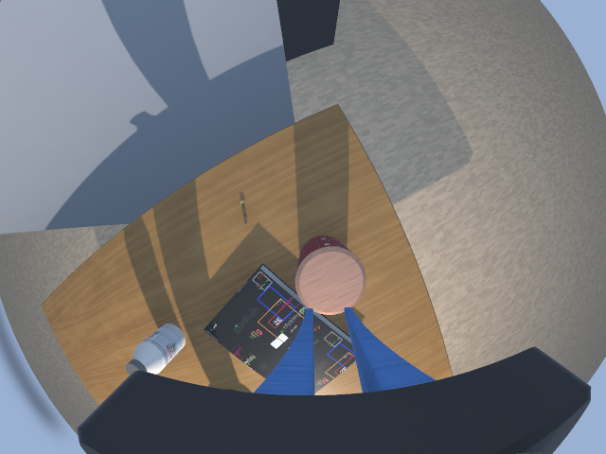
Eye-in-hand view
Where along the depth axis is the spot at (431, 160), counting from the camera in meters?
1.14 meters.
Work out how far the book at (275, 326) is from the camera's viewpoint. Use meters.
0.31 meters.
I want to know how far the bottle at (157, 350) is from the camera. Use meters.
0.27 meters.
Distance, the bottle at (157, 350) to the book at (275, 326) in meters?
0.18 meters.
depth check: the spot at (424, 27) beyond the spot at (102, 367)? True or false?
True.
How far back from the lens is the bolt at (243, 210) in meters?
0.33 meters.
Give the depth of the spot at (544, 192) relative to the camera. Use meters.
1.12 meters.
